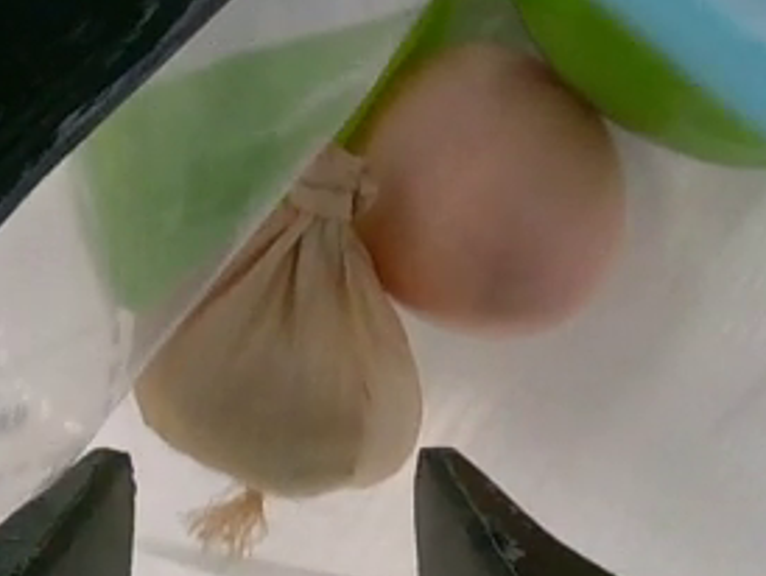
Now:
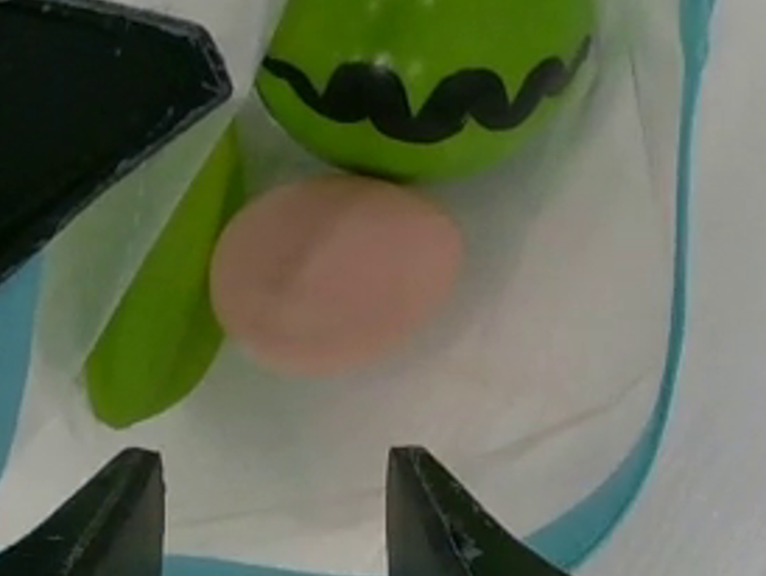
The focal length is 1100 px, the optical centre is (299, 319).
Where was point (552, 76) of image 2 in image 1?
moved
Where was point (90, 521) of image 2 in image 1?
on the gripper
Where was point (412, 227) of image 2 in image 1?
moved
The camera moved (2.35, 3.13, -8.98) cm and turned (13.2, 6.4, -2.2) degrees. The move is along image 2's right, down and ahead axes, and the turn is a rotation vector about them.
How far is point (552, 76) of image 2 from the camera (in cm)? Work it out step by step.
Same point in image 1: it moved, so can't triangulate
Depth by eye ~ 24.2 cm
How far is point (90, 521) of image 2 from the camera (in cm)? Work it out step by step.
Same point in image 1: it moves with the camera, so can't triangulate
Depth by eye ~ 11.2 cm
